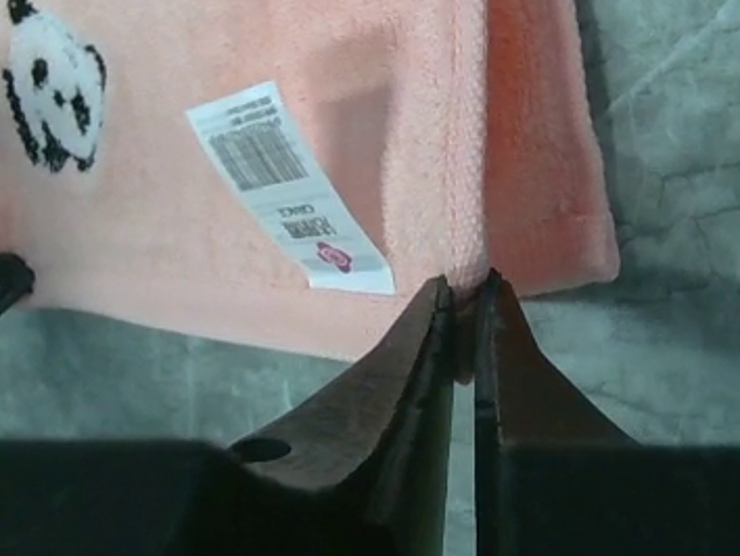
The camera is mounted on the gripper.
Question: In this picture, how far from the camera is the spot at pixel column 669, row 32?
Answer: 0.126 m

Question: Quick one: depth of the spot at pixel column 164, row 387?
Answer: 0.292 m

Question: The spot at pixel column 605, row 59 and the spot at pixel column 90, row 414: which is further from the camera?
Answer: the spot at pixel column 90, row 414

Question: Estimate the real-world distance between the spot at pixel column 164, row 387 and the spot at pixel column 605, row 59.
Answer: 0.204 m

Question: does the spot at pixel column 203, row 21 exceed 0.12 m in distance from the camera
(Y/N)
Answer: Y

Question: From where this photo was taken, how far away is the spot at pixel column 182, row 205?
Answer: 0.235 m

